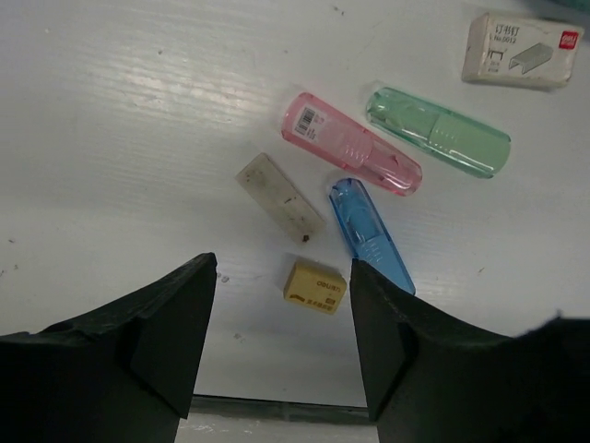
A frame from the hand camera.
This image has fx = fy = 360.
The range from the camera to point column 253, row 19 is 184 millimetres.
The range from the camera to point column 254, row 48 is 187 millimetres.
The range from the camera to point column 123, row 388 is 71 millimetres.
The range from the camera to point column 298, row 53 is 190 millimetres.
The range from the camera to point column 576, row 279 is 241 millimetres.
